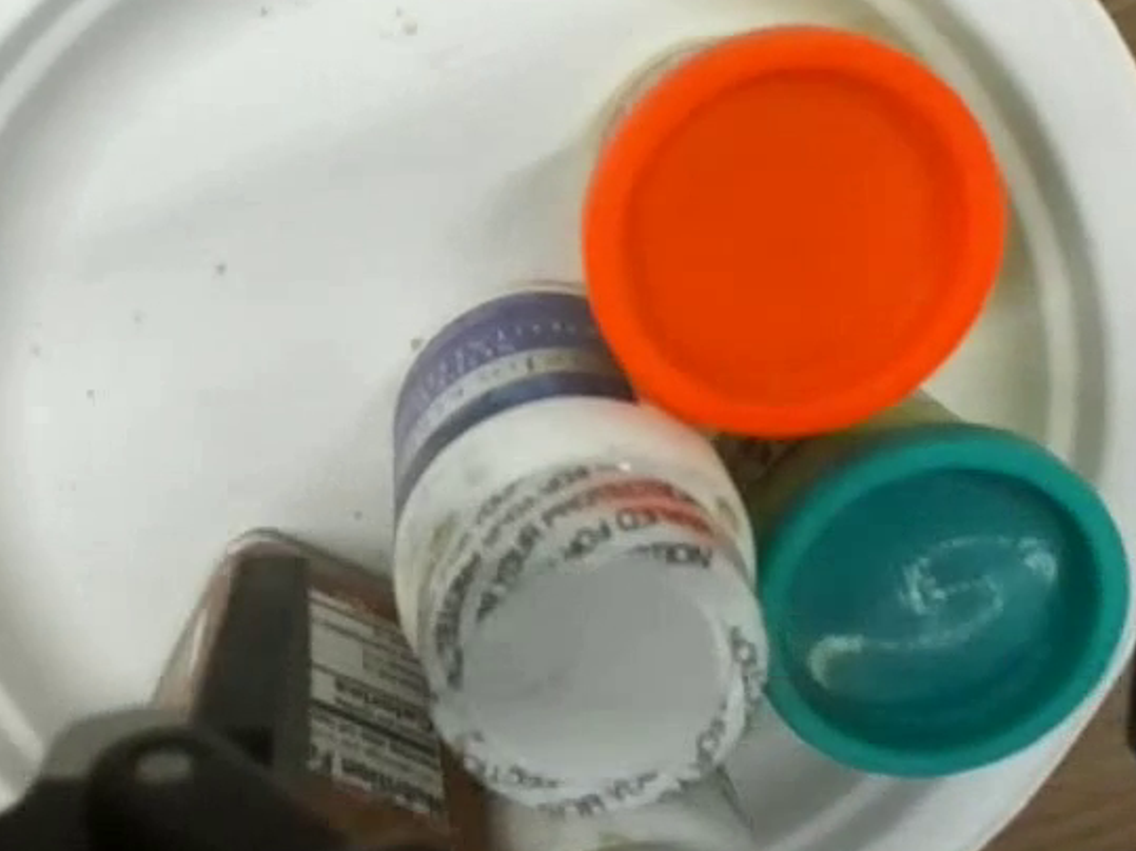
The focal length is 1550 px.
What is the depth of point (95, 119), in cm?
23.1
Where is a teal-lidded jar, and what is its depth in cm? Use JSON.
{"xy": [945, 601], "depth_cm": 20.8}
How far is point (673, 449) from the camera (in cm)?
18.6
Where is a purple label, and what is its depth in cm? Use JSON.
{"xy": [586, 601], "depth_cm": 17.2}
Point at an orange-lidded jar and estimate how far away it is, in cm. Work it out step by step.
Pixel: (793, 232)
Edge pixels: (582, 232), (1008, 232)
Apparent size = 1008 - 582 = 426 px
Real size ≈ 5.2 cm
Distance from the camera = focal length · real size / apparent size = 1550 · 5.2 / 426 = 18.9 cm
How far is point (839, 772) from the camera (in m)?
0.272
